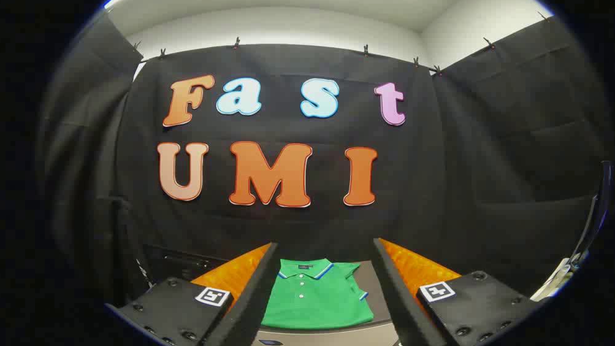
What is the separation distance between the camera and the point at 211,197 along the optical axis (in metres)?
0.953

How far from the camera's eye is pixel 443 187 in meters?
1.150

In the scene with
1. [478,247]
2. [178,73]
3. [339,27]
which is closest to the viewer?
[478,247]

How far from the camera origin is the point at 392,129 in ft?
3.868

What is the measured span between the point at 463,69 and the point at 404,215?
1318mm

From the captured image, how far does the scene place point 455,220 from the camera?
1.005 metres

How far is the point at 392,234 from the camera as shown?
3.584 feet

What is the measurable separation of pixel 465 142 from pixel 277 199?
48.44 inches

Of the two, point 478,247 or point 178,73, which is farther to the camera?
point 178,73

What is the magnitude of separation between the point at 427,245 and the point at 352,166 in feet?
2.692

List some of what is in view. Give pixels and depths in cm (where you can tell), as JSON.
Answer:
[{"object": "folded green polo shirt", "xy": [314, 300]}, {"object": "black cloth wall", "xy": [479, 180], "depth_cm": 87.2}]

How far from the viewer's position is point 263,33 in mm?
1412

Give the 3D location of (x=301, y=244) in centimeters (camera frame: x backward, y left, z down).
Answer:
(-97.7, 3.4, 42.2)

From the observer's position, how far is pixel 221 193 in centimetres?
96.1

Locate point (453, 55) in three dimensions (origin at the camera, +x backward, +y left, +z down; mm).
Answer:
(-1205, -1368, -1282)

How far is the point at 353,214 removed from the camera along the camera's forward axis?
3.484 ft

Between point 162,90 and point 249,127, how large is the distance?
820 mm

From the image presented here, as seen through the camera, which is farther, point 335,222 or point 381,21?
point 381,21
